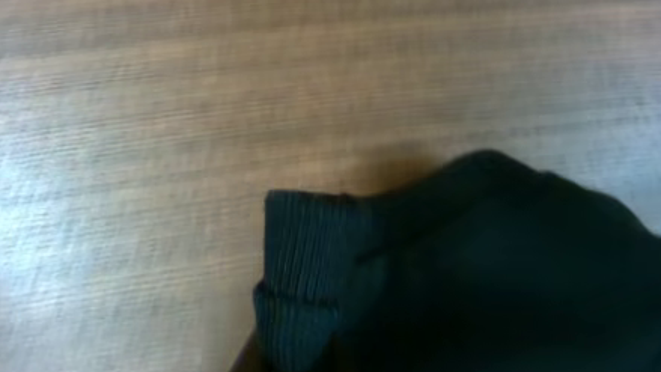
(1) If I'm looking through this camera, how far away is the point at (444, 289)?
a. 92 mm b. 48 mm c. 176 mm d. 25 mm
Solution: c. 176 mm
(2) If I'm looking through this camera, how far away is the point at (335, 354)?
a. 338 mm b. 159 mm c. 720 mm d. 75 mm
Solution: d. 75 mm
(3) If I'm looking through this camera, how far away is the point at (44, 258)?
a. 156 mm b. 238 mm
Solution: a. 156 mm
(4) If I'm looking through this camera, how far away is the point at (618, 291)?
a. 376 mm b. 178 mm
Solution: b. 178 mm
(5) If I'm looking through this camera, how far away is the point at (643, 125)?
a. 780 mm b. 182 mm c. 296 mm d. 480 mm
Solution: b. 182 mm
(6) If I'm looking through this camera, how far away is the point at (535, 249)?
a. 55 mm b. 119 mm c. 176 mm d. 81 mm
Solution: c. 176 mm
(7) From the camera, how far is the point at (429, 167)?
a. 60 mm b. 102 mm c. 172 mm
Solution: c. 172 mm
